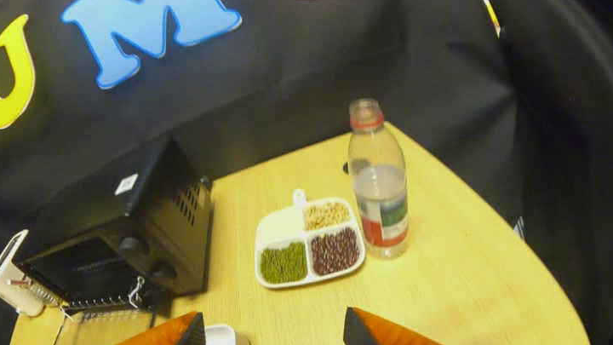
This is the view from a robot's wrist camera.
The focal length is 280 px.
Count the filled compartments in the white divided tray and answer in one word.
Three
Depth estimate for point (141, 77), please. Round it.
48 centimeters
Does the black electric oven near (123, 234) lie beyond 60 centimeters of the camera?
Nope
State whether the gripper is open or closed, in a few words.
The gripper is open
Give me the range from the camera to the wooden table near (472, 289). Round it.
27 centimeters
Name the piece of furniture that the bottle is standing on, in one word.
Table
